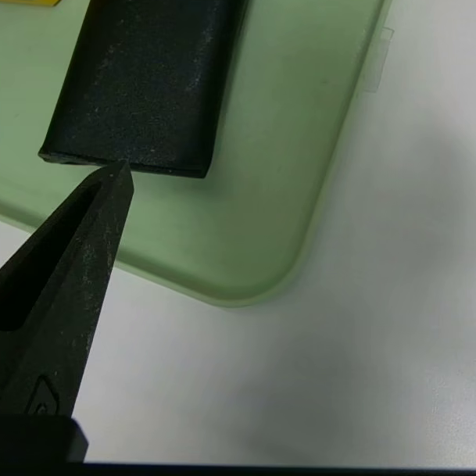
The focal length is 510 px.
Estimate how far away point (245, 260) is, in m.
0.225
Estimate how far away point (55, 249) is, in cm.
9.1
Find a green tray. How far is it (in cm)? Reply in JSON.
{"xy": [218, 228], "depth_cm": 23.0}
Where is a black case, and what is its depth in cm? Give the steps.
Location: (145, 82)
Endpoints: (84, 19), (231, 54)
Apparent size = sqrt((231 - 84)**2 + (54 - 19)**2) = 151 px
Real size ~ 6.5 cm
Distance = focal length * real size / apparent size = 510 * 6.5 / 151 = 22.0 cm
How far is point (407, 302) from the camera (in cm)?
20.9
